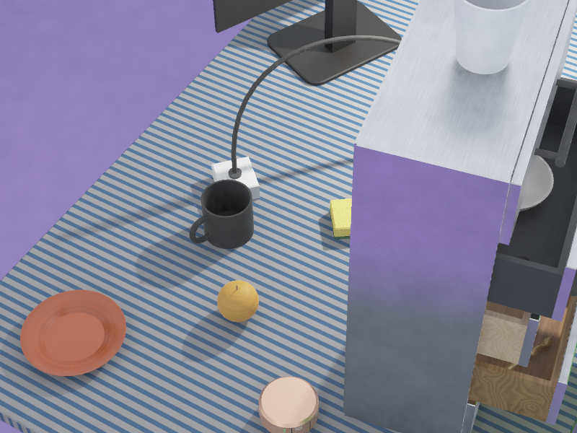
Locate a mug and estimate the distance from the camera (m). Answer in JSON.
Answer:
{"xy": [225, 203], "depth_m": 1.846}

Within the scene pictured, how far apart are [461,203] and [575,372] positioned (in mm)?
558

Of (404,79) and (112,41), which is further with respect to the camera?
(112,41)

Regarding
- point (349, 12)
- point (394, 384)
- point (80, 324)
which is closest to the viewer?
point (394, 384)

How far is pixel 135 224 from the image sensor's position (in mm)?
1849

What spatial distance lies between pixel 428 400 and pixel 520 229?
0.273 meters

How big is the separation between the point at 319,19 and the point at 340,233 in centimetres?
55.1

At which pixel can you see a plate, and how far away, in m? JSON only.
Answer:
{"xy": [73, 333], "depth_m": 1.700}

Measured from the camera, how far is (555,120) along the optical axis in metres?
1.509

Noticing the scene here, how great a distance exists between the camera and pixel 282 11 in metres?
2.212

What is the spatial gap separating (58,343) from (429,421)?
56.9cm

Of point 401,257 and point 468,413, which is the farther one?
point 468,413

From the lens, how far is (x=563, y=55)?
1.347 metres

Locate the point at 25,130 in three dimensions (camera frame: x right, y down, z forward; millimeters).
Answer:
(-711, -233, 3031)

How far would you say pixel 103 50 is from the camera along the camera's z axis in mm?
3245

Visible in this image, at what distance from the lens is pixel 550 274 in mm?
1252

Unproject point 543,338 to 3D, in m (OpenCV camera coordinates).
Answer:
(0.351, 0.168, 1.544)

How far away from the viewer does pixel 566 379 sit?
4.550 ft

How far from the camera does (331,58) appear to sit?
210.1 cm
